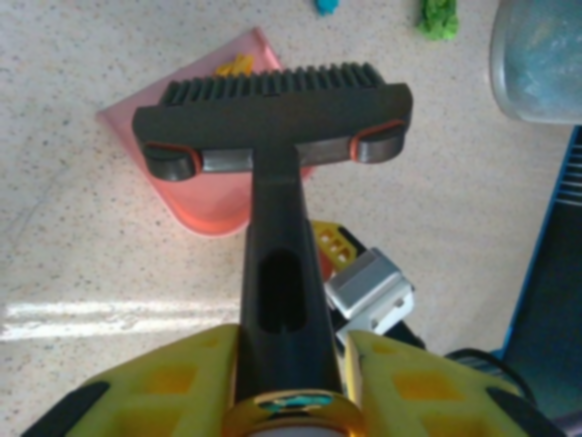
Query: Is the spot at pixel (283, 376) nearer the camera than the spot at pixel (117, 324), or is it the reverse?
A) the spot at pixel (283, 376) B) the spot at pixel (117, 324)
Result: A)
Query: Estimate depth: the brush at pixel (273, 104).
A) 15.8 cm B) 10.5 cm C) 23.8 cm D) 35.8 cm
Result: A)
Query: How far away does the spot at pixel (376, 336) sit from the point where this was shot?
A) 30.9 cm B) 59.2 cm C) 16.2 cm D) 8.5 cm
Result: D)
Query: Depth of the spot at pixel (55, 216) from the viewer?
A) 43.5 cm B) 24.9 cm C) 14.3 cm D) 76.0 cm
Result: B)
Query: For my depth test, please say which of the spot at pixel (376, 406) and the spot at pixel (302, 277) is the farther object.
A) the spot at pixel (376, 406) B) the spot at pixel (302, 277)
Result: B)
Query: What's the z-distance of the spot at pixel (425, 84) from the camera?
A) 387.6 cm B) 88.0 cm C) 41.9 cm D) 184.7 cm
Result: C)
